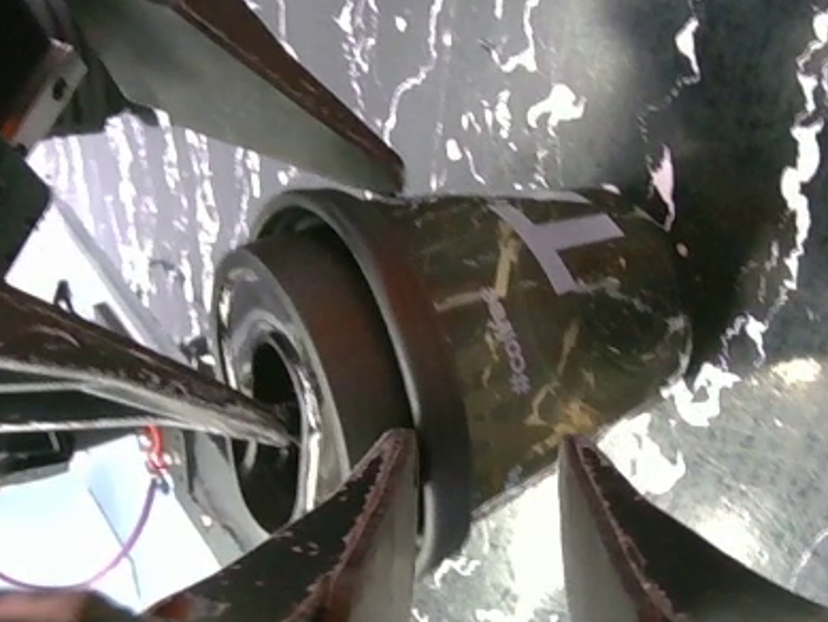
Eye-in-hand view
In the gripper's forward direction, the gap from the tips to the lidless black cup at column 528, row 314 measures 0.03 meters.
